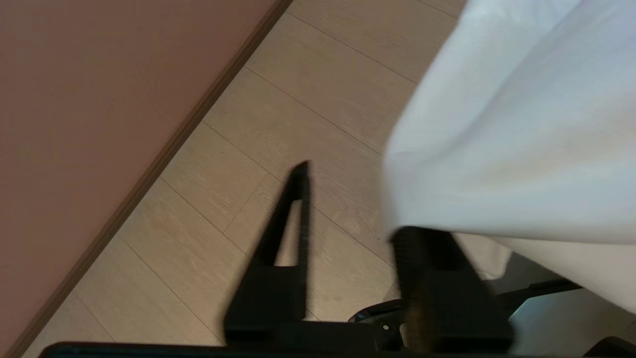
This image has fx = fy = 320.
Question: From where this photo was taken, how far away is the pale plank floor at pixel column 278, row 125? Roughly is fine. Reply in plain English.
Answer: Maybe 868 mm.

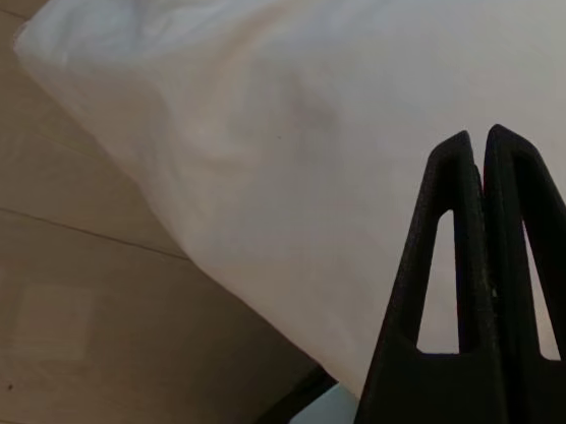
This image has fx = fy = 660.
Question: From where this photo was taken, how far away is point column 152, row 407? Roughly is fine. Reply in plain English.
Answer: Maybe 786 mm.

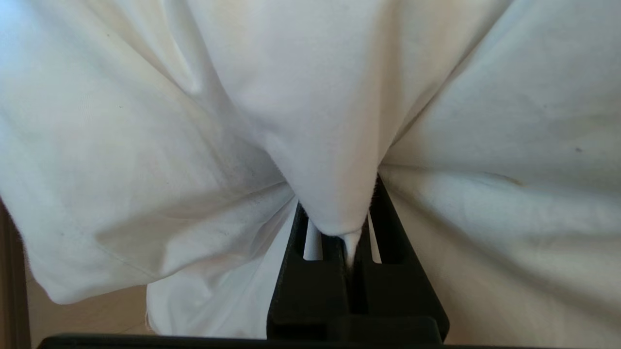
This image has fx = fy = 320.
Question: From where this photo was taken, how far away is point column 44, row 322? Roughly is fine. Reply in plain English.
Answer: Maybe 662 mm.

